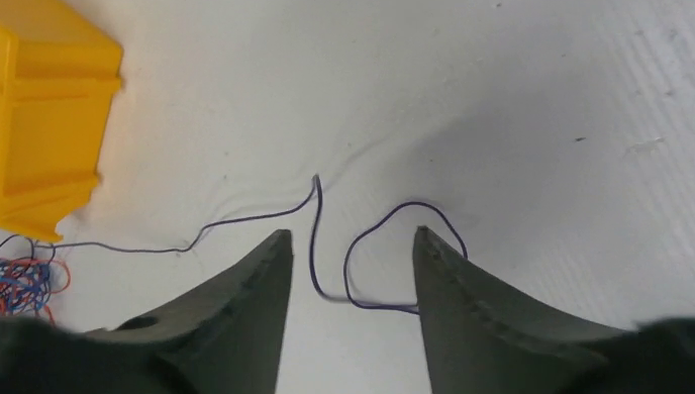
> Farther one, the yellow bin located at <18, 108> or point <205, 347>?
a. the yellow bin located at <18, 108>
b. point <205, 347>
a
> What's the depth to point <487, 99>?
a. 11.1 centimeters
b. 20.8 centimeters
b
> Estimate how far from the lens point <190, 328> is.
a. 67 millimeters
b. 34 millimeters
a
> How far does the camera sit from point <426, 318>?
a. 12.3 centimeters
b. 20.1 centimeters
a
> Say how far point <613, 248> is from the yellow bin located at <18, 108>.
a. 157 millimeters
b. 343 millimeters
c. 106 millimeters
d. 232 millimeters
b
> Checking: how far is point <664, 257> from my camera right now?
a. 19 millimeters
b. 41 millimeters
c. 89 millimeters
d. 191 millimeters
d
